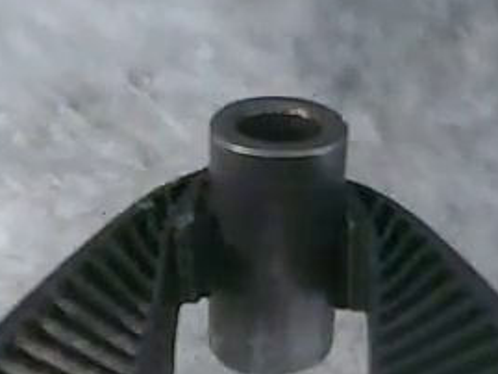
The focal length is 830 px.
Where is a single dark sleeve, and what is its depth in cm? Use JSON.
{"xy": [276, 224], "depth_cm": 11.1}
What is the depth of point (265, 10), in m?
0.150
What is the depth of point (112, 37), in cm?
15.1
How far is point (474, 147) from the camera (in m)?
0.156
